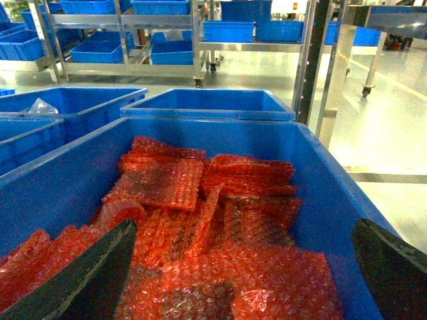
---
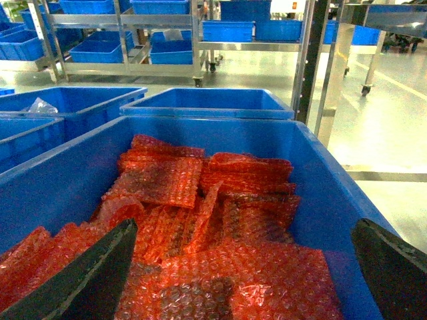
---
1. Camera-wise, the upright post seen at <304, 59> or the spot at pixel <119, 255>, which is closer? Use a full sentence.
Out of the upright post seen at <304, 59> and the spot at pixel <119, 255>, closest to the camera is the spot at pixel <119, 255>.
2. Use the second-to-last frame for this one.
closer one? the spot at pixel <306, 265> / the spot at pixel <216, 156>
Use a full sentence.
For the spot at pixel <306, 265> versus the spot at pixel <216, 156>, closer to the camera is the spot at pixel <306, 265>.
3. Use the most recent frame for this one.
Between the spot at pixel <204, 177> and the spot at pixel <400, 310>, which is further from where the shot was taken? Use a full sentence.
When the spot at pixel <400, 310> and the spot at pixel <204, 177> are compared by camera distance, the farther is the spot at pixel <204, 177>.
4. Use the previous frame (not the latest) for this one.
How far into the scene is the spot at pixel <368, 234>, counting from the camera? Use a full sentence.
The depth of the spot at pixel <368, 234> is 3.6 in.
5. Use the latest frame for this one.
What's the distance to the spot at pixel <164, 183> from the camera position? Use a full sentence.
The spot at pixel <164, 183> is at a depth of 15.8 in.
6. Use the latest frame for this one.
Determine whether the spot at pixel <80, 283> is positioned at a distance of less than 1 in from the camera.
no
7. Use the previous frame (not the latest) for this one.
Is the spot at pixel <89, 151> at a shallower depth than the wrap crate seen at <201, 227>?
no
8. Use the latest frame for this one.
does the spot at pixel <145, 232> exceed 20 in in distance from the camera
no
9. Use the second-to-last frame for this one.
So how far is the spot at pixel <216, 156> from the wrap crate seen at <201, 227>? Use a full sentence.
A straight line from the spot at pixel <216, 156> to the wrap crate seen at <201, 227> would be 5.6 in long.
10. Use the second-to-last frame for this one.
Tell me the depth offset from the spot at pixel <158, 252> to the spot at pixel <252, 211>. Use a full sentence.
From the camera, the spot at pixel <252, 211> is more distant than the spot at pixel <158, 252> by 4.5 in.
